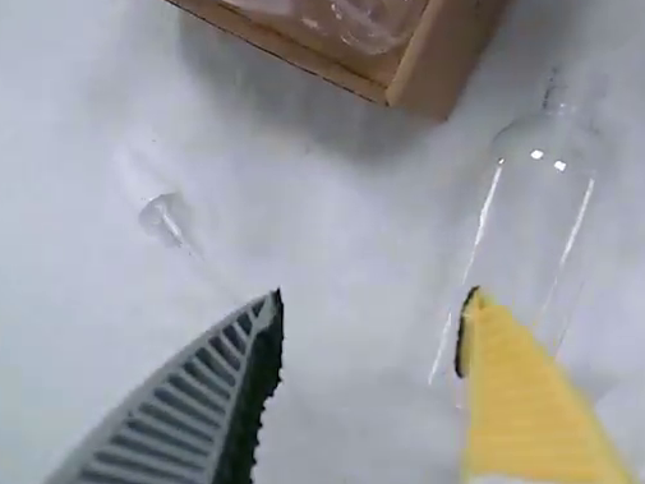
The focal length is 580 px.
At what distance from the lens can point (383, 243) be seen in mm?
229

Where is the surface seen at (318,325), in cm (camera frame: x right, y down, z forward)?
(-0.2, 3.5, 24.5)

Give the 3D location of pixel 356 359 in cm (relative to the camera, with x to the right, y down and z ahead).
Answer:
(1.4, 4.8, 24.0)

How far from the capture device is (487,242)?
0.701 ft

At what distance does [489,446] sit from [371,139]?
15.1cm

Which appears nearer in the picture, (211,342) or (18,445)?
(211,342)

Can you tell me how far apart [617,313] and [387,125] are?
10.4cm

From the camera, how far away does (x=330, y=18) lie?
0.723ft

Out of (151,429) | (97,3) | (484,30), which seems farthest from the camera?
(97,3)

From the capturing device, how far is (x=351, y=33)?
0.718 ft

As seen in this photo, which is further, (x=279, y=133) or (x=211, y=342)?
(x=279, y=133)

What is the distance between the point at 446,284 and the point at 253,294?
8.6 centimetres

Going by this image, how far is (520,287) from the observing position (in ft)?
0.690

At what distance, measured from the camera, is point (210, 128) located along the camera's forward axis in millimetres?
256

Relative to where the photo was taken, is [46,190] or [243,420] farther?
[46,190]

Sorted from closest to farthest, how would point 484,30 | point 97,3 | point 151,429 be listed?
1. point 151,429
2. point 484,30
3. point 97,3

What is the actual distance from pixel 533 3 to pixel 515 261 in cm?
9.0

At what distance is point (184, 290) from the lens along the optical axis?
0.272 meters

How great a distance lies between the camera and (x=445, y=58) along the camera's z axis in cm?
17.7

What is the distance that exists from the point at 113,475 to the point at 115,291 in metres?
0.222

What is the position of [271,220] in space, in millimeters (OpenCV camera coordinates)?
(-22, -9, 249)

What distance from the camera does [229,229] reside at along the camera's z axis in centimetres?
25.8

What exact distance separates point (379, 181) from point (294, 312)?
0.068m
